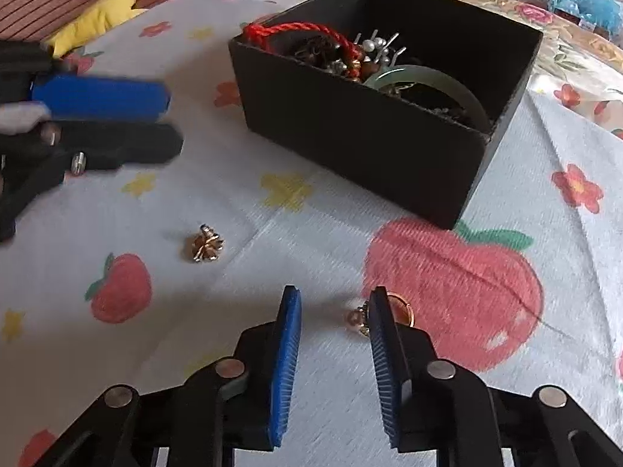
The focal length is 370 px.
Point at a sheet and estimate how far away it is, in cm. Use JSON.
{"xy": [607, 188], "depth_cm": 17.5}
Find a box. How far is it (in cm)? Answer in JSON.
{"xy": [373, 140], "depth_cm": 14.8}
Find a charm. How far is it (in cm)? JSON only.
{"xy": [206, 251], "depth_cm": 15.2}
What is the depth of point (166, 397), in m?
0.069
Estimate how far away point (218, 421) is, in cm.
6.1
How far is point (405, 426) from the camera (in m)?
0.068
